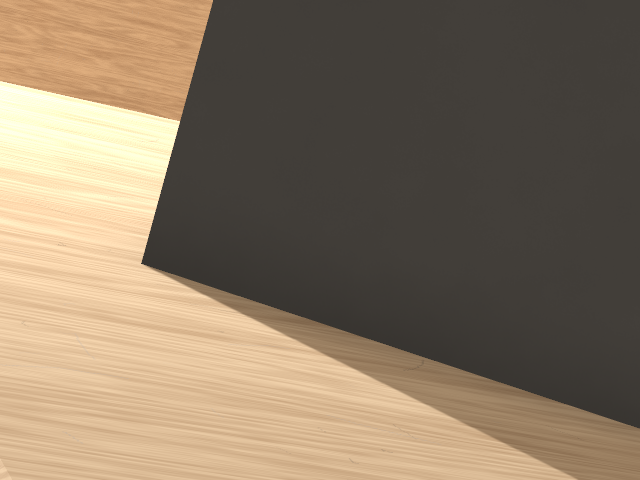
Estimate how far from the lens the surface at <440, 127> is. 82.5cm
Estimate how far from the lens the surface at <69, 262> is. 82.5cm
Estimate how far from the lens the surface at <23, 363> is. 67.0cm
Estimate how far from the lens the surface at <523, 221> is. 82.3cm
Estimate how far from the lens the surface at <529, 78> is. 81.5cm
